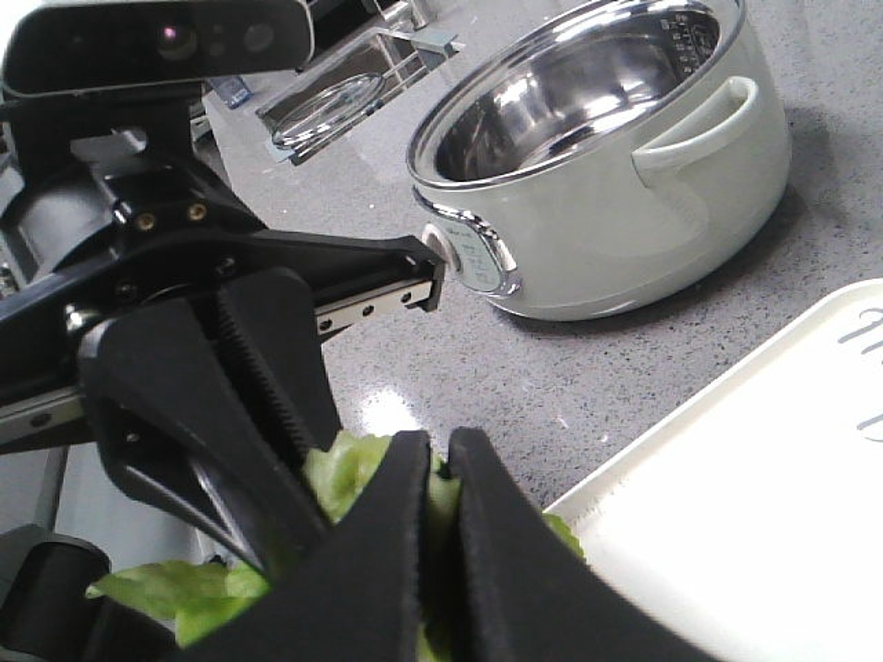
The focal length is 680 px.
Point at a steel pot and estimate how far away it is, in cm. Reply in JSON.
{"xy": [611, 157], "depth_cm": 36.3}
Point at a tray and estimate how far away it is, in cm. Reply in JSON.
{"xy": [734, 523], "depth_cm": 32.2}
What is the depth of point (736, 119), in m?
0.354
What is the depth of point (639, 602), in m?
0.315
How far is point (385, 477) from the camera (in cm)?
9.7
